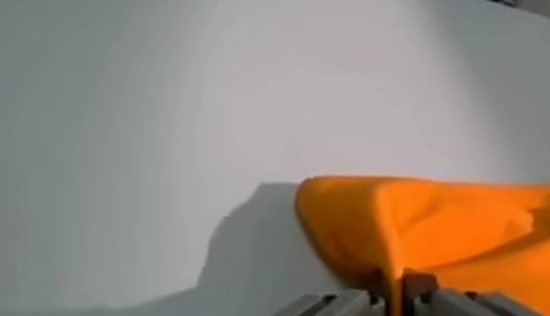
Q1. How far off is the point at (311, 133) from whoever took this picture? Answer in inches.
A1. 12.6 inches.

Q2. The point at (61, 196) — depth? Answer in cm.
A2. 24.6 centimetres.

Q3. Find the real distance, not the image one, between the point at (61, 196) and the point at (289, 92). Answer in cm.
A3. 15.8 centimetres.

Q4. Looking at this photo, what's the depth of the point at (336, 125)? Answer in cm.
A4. 33.3 centimetres.

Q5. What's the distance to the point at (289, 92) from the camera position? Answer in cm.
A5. 34.8 centimetres.

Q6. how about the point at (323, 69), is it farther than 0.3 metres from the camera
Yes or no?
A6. Yes.

